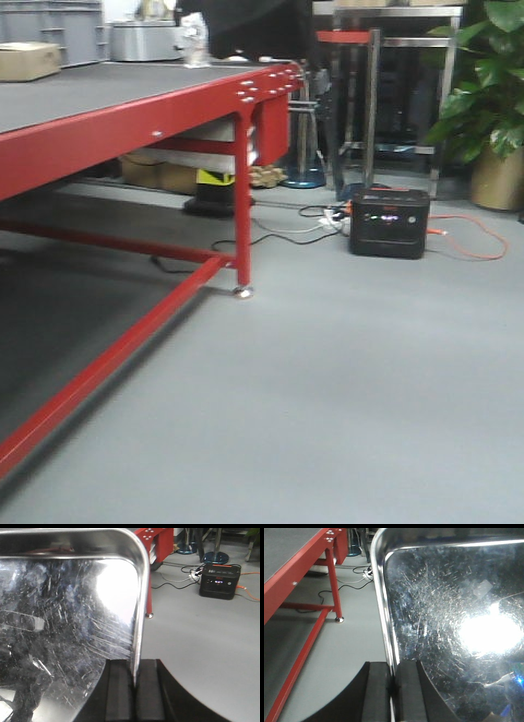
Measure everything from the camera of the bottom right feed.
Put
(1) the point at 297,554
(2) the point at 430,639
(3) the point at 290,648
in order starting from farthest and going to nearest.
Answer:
(3) the point at 290,648, (1) the point at 297,554, (2) the point at 430,639

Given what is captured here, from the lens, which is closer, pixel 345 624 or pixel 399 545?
pixel 399 545

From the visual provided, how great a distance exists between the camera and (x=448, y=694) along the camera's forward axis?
15.6 cm

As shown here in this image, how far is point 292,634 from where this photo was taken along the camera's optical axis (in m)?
1.59

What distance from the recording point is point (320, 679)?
1.31 m

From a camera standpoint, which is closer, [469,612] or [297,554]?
[469,612]

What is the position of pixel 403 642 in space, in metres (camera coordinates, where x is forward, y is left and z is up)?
(0.153, -0.010, -0.020)

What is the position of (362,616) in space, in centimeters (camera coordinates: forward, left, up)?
(199.9, 26.9, -0.4)

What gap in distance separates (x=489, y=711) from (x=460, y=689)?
0.091ft

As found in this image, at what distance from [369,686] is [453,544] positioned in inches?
5.75

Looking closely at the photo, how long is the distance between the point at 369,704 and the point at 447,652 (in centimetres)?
9.1

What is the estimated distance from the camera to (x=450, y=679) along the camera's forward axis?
0.505ft

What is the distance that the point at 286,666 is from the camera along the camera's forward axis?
53.53 inches

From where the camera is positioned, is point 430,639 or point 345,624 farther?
point 345,624

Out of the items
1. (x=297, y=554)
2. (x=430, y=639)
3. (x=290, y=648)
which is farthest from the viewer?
(x=290, y=648)

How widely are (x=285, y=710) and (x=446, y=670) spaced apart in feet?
4.18

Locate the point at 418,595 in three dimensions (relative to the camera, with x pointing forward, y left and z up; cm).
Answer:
(16.3, -2.4, 1.7)

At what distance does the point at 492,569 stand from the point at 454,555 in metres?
0.04

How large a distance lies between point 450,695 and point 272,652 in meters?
1.62

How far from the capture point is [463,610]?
0.16 metres

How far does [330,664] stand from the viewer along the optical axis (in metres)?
1.41

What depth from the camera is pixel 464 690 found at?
0.508 ft

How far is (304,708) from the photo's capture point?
1151 mm
